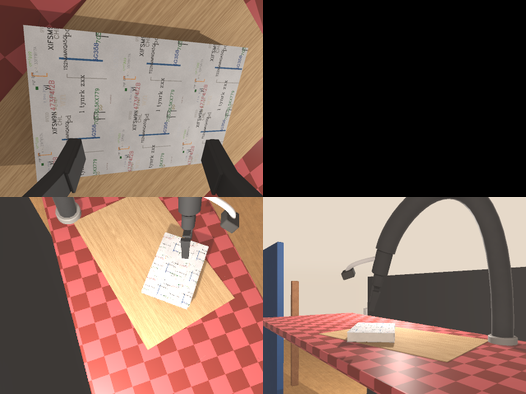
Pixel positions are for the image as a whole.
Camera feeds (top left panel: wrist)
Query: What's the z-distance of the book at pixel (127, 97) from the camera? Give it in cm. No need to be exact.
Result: The camera is 19 centimetres from the book at pixel (127, 97).
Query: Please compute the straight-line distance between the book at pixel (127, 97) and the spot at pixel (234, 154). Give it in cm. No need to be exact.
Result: 22 centimetres
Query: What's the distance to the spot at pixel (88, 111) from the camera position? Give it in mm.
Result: 186 millimetres from the camera.
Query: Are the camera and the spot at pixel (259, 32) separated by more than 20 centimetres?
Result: yes
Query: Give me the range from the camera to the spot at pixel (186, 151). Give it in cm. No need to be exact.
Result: 23 centimetres, roughly.
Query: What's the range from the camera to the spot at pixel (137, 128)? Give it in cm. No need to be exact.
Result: About 21 centimetres from the camera.
